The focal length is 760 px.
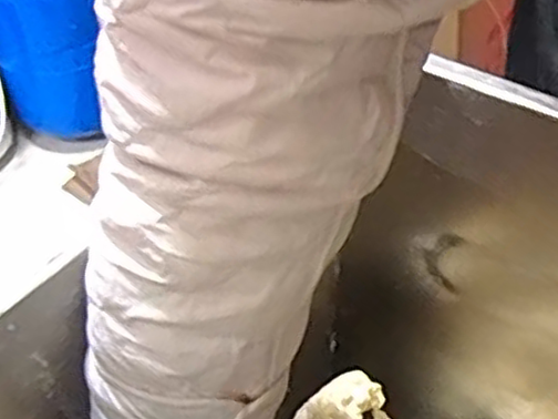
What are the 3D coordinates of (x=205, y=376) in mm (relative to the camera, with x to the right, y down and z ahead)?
(-29, 67, 301)

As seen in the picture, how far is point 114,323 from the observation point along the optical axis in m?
0.297

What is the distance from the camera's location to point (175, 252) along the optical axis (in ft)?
0.880

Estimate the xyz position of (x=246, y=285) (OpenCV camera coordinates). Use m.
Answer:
(-0.012, 0.028, 0.281)

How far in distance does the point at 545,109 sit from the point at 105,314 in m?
0.232

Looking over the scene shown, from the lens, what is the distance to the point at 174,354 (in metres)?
0.294

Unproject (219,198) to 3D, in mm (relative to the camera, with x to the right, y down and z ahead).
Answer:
(-19, -3, 253)

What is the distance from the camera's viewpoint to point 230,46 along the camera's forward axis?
21.6 centimetres

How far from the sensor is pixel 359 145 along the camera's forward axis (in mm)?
250

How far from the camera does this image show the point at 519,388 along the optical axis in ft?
1.668

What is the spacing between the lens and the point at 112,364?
12.22 inches

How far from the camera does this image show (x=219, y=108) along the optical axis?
23.0 cm

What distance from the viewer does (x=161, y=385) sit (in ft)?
1.008
